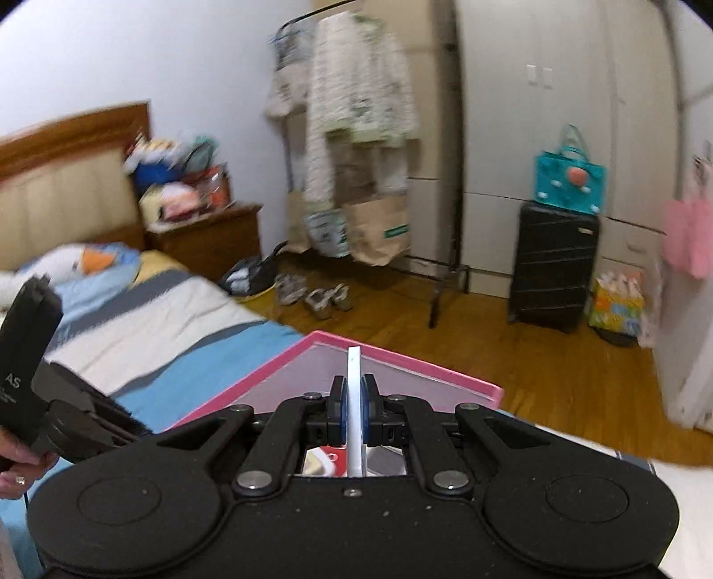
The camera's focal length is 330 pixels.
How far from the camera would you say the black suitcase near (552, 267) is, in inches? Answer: Roughly 46.6 in.
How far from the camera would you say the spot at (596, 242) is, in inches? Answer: Roughly 41.0 in.
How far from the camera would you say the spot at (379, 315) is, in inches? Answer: Roughly 58.7 in.
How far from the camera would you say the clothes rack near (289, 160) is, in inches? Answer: Roughly 68.5 in.
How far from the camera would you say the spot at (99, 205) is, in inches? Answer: Roughly 35.8 in.
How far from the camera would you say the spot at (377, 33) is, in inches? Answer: Roughly 43.5 in.
